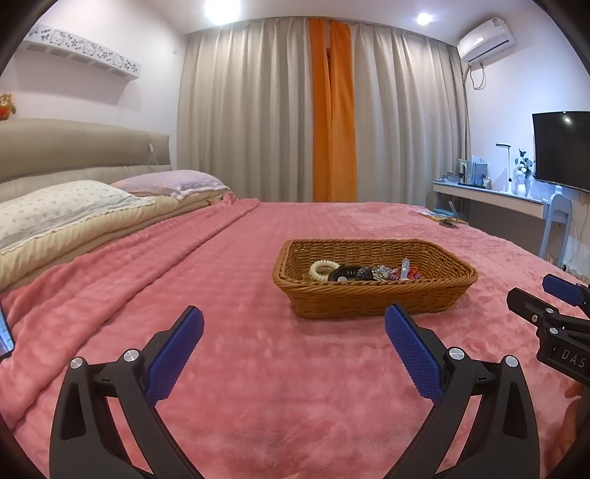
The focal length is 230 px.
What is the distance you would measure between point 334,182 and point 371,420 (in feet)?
6.566

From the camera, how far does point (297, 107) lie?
1.817m

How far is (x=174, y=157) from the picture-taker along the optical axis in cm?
193.8

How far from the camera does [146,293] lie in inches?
12.50

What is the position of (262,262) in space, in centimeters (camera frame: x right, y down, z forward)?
(-6.7, 3.9, 46.8)

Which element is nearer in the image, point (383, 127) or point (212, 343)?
point (212, 343)

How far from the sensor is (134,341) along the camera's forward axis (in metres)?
0.206

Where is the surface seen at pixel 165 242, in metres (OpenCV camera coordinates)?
(-0.361, -0.004, 0.560)

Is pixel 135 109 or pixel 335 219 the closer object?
pixel 335 219

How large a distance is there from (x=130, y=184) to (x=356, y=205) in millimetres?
1244

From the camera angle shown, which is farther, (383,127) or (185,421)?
(383,127)

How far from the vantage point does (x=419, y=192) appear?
198.8 centimetres

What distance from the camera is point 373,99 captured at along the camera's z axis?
69.90 inches

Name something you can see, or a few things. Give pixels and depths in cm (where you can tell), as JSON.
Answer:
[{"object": "pink bedspread", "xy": [258, 368], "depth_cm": 19.5}, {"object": "brown wicker basket", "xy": [368, 306], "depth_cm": 26.2}, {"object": "cream coil hair tie", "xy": [323, 268]}, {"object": "black band", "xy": [344, 273]}]

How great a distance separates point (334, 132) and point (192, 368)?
207.8cm

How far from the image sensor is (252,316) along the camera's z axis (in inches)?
11.15

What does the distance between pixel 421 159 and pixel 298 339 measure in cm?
227.8

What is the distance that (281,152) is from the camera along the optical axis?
6.421ft
